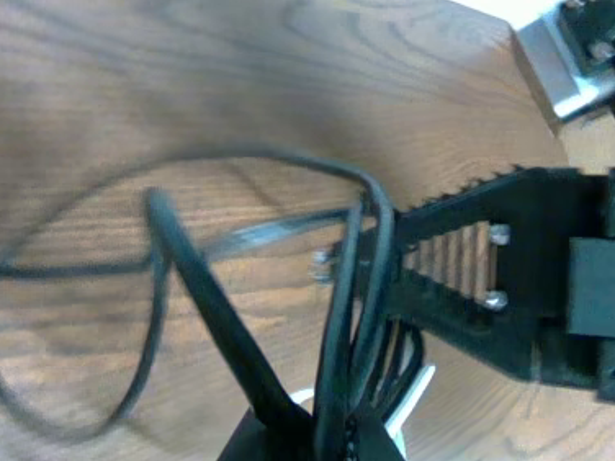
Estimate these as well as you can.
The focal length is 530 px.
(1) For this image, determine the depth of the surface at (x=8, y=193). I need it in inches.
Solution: 11.6 inches
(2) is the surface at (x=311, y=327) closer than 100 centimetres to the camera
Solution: Yes
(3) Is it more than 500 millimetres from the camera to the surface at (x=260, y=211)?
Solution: No
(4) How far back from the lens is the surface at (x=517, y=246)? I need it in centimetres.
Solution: 16.3 centimetres
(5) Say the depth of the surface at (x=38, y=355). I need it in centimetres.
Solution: 28.3 centimetres
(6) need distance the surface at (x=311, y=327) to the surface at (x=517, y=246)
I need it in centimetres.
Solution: 26.5 centimetres
